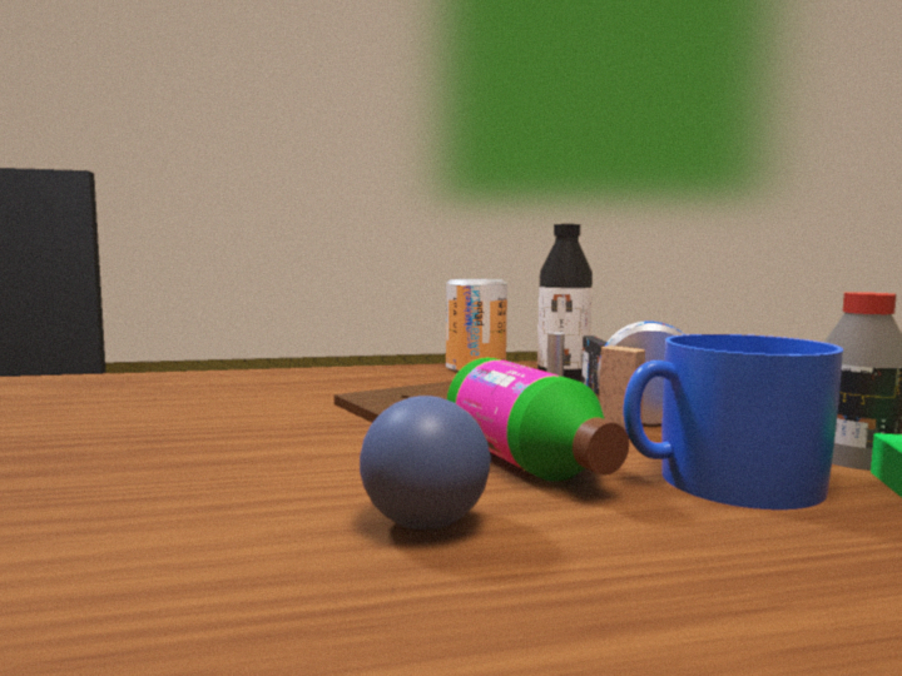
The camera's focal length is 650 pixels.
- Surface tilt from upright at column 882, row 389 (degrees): 0 deg
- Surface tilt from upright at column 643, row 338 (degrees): 0 deg
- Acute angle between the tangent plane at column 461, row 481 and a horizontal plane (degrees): 89 deg
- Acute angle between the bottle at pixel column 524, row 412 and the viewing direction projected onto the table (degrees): 27 deg
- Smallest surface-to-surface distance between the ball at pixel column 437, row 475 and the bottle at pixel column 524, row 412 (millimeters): 42 millimeters
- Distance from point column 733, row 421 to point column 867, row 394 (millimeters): 132 millimeters
